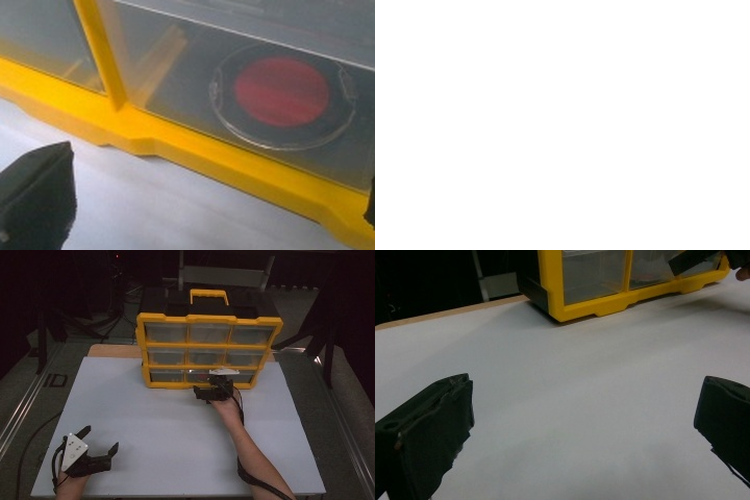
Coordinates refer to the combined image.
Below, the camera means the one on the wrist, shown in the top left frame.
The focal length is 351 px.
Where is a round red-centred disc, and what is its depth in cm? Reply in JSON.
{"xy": [281, 92], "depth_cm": 10.7}
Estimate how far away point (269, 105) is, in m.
0.114
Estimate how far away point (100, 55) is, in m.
0.135
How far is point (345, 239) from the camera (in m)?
0.132
